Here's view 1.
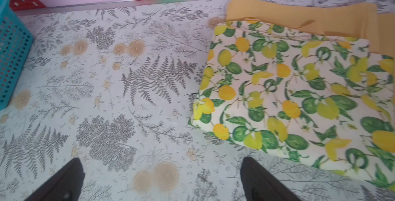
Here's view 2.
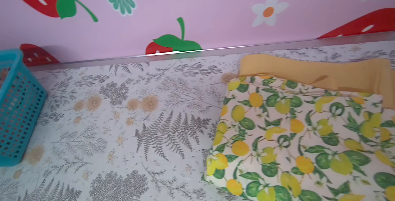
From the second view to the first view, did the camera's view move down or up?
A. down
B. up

A

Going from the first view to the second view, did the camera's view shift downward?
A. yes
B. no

B

